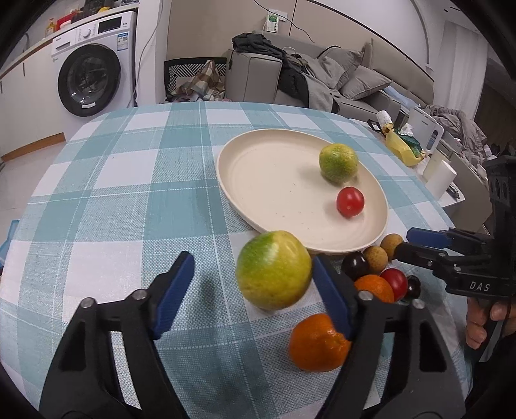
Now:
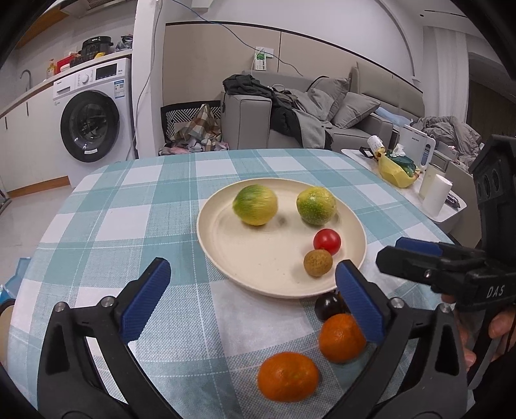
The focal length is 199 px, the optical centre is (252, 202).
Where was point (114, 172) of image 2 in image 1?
[116, 118]
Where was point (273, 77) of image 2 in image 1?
[284, 40]
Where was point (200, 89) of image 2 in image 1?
[207, 45]
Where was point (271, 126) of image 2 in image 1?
[279, 86]
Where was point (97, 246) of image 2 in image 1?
[96, 194]
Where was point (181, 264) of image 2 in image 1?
[195, 213]
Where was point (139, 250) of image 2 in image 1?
[145, 196]
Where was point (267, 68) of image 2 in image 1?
[279, 31]
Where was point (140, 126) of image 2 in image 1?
[142, 79]
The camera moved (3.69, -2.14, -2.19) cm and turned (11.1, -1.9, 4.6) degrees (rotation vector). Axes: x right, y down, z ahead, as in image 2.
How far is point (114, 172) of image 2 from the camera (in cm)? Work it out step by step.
Same point in image 1: (116, 118)
Lens distortion: too large to triangulate
Estimated depth ≈ 43.6 cm
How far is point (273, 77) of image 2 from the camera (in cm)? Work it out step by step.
Same point in image 1: (284, 40)
Lens distortion: too large to triangulate
Estimated depth ≈ 174.6 cm
